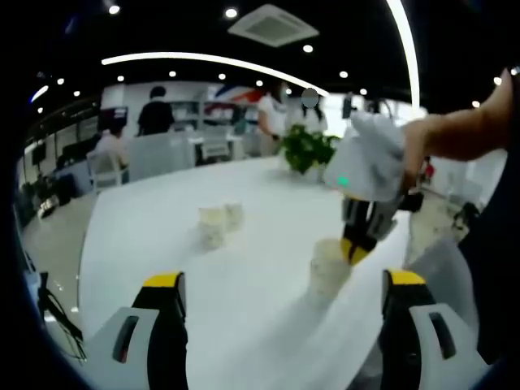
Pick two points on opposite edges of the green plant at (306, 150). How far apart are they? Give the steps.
Real span ≈ 21.2 cm
Opposite edges: (299, 172), (312, 133)
Span in pixels = √((312 − 299)² + (172 − 133)²) = 41 px
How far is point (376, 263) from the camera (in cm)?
38.2
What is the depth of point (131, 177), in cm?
75.4
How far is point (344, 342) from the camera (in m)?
0.200
